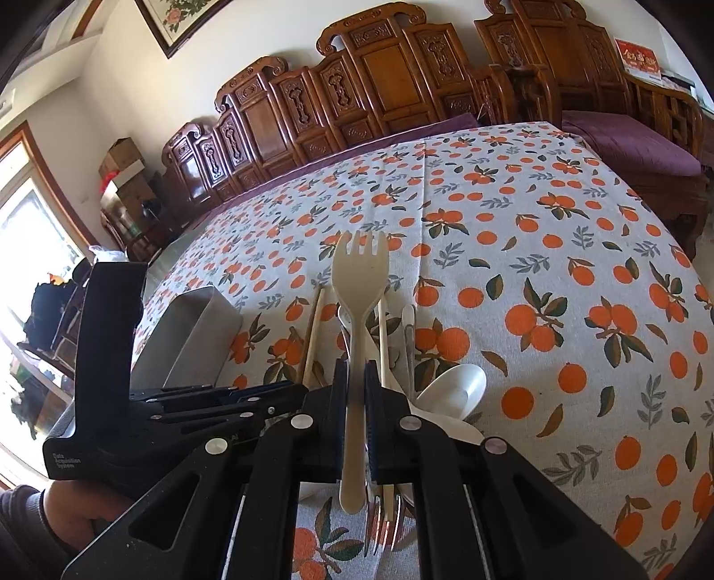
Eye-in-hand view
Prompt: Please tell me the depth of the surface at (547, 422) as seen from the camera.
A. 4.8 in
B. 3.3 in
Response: A

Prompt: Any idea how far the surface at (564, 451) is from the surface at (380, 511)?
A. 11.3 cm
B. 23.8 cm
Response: A

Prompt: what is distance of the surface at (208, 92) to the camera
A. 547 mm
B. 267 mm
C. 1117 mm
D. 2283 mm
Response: C

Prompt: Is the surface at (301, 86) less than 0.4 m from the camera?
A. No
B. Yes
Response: A

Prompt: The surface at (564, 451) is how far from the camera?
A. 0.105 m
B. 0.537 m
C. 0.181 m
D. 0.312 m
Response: A

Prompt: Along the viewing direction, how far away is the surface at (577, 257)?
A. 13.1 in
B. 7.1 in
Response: B

